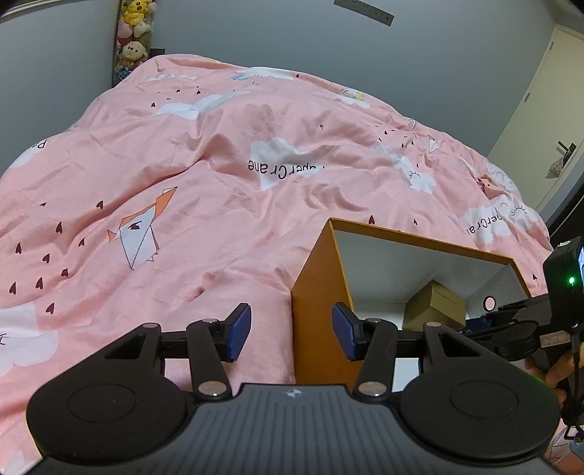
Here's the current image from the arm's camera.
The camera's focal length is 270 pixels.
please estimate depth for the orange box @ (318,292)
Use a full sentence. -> In camera coordinates, the orange box @ (318,292) has a depth of 21.3 centimetres.
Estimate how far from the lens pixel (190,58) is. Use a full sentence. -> The camera sees pixel (190,58) at a depth of 76.2 centimetres.
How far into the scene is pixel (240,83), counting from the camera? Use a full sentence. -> The z-distance from the camera to pixel (240,83) is 65.9 centimetres.
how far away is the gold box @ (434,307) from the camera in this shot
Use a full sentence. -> In camera coordinates, the gold box @ (434,307) has a depth of 26.9 centimetres.
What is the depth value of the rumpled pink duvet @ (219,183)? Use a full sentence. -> The estimated depth of the rumpled pink duvet @ (219,183) from the camera is 38.6 centimetres.
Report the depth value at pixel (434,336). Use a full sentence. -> Along the camera's viewing axis, pixel (434,336) is 8.3 centimetres out.
